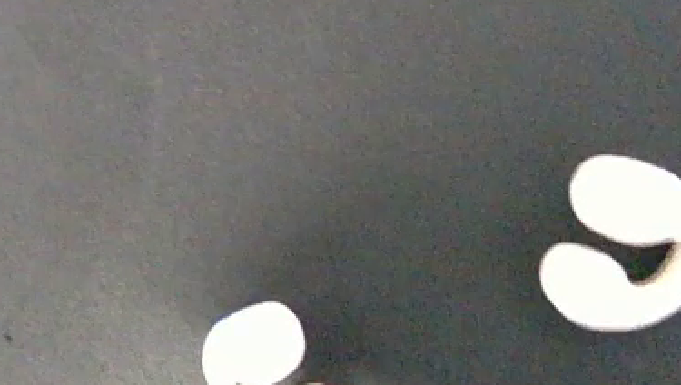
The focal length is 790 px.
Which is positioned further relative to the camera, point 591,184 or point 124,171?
point 124,171

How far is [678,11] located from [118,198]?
0.11 m

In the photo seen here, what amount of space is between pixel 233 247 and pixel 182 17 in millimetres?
50

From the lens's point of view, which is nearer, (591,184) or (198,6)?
(591,184)

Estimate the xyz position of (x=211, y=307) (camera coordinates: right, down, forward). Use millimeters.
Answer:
(-26, 23, 158)

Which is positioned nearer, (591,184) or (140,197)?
(591,184)

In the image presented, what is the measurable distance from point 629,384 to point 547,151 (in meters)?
0.04

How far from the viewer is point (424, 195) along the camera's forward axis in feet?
0.50

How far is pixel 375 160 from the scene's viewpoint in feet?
0.51

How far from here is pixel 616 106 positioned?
0.15m

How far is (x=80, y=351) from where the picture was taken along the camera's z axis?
162 millimetres

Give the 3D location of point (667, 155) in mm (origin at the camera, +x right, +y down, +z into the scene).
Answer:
(54, -7, 147)

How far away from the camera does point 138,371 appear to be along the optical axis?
0.16 meters

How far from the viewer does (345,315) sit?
0.15 metres

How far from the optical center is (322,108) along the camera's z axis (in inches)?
6.16

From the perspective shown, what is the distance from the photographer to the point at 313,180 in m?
0.16

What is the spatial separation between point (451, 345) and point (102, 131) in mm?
81

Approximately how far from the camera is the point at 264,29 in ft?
0.52

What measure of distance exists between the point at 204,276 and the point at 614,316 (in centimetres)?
7.2

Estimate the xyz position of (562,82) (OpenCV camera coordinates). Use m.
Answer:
(0.038, -0.020, 0.150)
